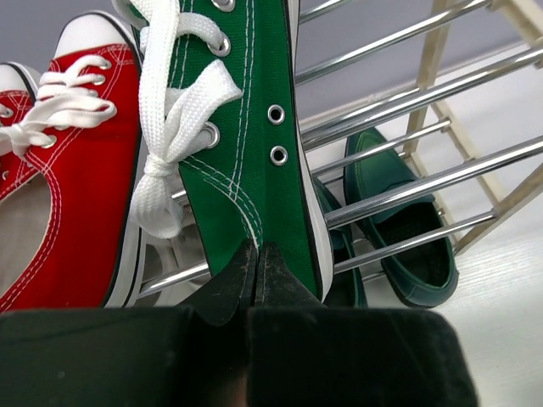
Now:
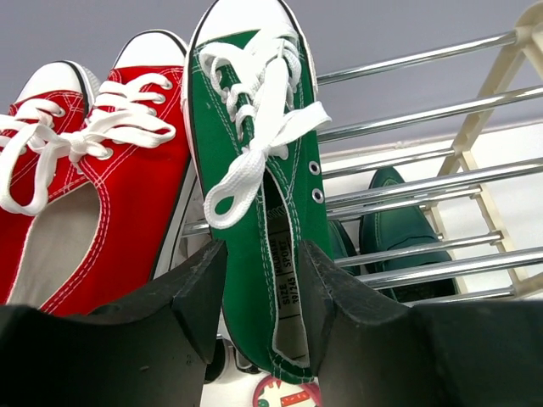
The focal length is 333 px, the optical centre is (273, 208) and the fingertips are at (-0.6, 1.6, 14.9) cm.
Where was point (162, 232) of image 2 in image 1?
[122, 209]
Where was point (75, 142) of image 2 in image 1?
[14, 134]
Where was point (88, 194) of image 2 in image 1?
[45, 185]
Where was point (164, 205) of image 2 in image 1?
[120, 182]
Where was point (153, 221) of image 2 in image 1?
[110, 199]
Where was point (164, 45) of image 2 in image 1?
[96, 25]
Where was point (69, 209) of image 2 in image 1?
[30, 203]
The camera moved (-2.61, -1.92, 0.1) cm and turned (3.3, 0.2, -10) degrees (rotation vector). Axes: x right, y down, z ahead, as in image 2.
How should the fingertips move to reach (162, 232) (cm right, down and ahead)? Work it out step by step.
Same point in image 1: (122, 209)
Lens distortion: small
Corrected for the turn = (122, 209) rotated by (-3.3, -0.2, 10) degrees = (121, 202)
Parallax in x = 121 − 162 = -41 px
Pixels from centre = 121 − 273 = -152 px
Depth = (focal length × move right − pixels from centre × move ahead) ÷ parallax = (333 × (-2.61) − (-152) × 0.1) ÷ (-41) = (-869.13 − (-15.2)) ÷ (-41) = -853.93 ÷ (-41) = 20.8 cm
Right of the camera = (x − centre x) × depth ÷ focal length = (162 − 273) × 20.8 ÷ 333 = -6.9 cm
Down from the camera = (y − centre y) × depth ÷ focal length = (232 − 208) × 20.8 ÷ 333 = 1.5 cm
Offset = (right, down, depth) − fingertips = (-6.9, 1.5, 20.8) − (-0.6, 1.6, 14.9) = (-6.3, -0.1, 5.9) cm
Between the fingers? no
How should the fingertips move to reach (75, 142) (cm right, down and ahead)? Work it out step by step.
Same point in image 1: (14, 134)
Lens distortion: small
Corrected for the turn = (14, 134) rotated by (-3.3, -0.2, 10) degrees = (31, 110)
Parallax in x = 31 − 75 = -44 px
Pixels from centre = 31 − 273 = -242 px
Depth = (focal length × move right − pixels from centre × move ahead) ÷ parallax = (333 × (-2.61) − (-242) × 0.1) ÷ (-44) = (-869.13 − (-24.2)) ÷ (-44) = -844.93 ÷ (-44) = 19.2 cm
Right of the camera ≈ -11.6 cm
Down from the camera ≈ -3.9 cm
Offset = (right, down, depth) − fingertips = (-11.6, -3.9, 19.2) − (-0.6, 1.6, 14.9) = (-11.0, -5.5, 4.3) cm
Between the fingers? no
